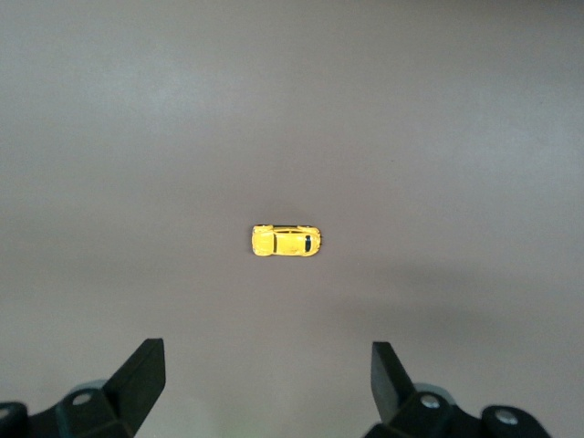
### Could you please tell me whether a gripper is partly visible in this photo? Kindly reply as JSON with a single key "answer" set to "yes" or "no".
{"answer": "yes"}

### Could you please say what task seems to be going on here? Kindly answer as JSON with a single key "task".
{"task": "The open gripper appears to be positioned over a toy car, possibly to pick it up."}

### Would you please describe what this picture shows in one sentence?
A yellow toy car sits on a plain grey surface, with the two black fingers of a gripper visible along the bottom edge.

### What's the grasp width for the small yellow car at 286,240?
4.6 centimeters.

